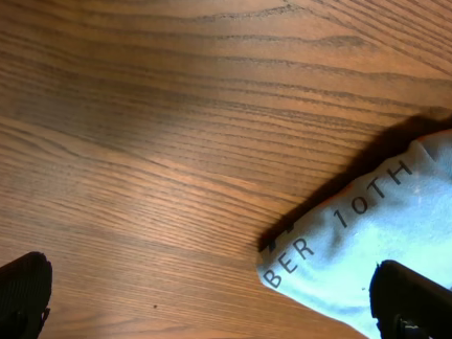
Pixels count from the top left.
Q1. Would moving the gripper 10 inches in its pointing direction leave it still before the cloth at (x=434, y=213)? Write 1 for yes and 0 for no.
A1. 0

Q2. left or right of the jaws: the cloth at (x=434, y=213)
A2. right

